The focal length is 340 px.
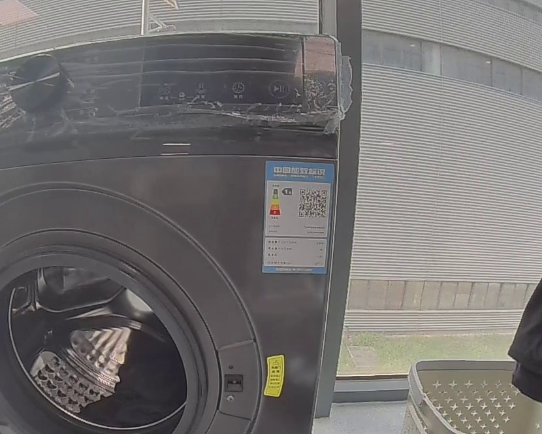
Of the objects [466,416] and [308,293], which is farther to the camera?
[466,416]

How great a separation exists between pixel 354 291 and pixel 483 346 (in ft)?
1.858

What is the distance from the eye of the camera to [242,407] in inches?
14.07

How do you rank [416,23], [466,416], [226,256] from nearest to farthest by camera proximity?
[226,256], [466,416], [416,23]

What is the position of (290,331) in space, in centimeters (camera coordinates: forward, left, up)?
(34.8, -2.2, -12.1)

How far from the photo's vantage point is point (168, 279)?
340 millimetres

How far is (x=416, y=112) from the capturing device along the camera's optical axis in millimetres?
936

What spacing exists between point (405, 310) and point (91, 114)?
1.004 metres

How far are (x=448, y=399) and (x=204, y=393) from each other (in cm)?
59.2

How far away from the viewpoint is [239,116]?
312mm

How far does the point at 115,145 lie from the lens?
31.2cm

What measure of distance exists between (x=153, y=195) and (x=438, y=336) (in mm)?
1062

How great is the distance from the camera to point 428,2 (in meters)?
0.932

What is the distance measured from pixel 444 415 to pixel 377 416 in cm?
34.6

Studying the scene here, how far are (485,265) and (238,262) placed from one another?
986 millimetres

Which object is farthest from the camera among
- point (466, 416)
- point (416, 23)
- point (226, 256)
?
point (416, 23)

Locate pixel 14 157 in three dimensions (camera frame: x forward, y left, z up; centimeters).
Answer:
(30.3, 26.7, 7.4)

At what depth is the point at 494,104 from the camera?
0.963 meters

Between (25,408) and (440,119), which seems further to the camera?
(440,119)

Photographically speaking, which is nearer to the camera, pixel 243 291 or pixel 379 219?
pixel 243 291

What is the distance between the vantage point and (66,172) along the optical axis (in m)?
0.312

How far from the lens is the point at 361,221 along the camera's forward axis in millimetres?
947

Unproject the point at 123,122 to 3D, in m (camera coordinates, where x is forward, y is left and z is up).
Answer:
(0.305, 0.137, 0.093)
